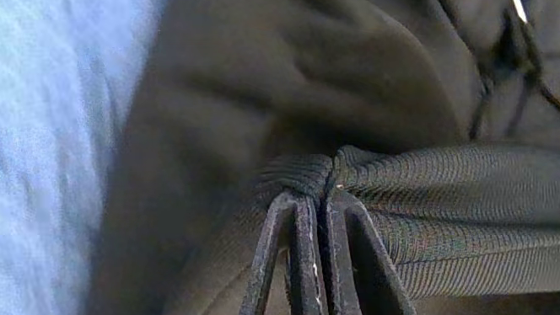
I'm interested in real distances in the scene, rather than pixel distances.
The straight-line distance between pixel (15, 168) and pixel (257, 149) is 8.5 centimetres.
Ranking pixel (503, 0) and pixel (257, 149) by depth, the farther comes out as pixel (503, 0).
Of pixel (52, 152) and pixel (417, 132), the one sitting further away is pixel (417, 132).
The depth of pixel (19, 157) is 18.6 centimetres.
The distance between the lens and pixel (118, 239) is 19.4 centimetres.
The distance between the lens and pixel (15, 168) is 18.6 centimetres.
Pixel (118, 239) lies at a distance from pixel (503, 0) of about 21.0 centimetres.
